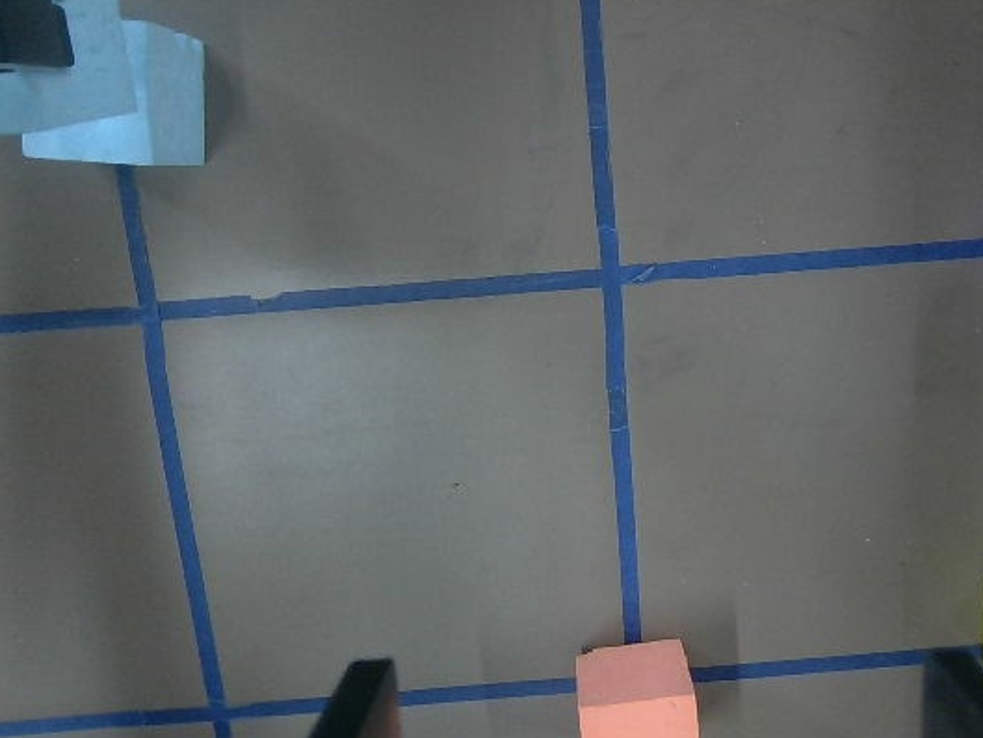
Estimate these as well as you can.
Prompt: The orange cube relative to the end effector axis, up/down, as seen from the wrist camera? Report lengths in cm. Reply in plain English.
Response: Around 15 centimeters down, I think.

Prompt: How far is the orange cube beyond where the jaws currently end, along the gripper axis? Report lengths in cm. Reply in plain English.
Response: I'd say 27 centimeters.

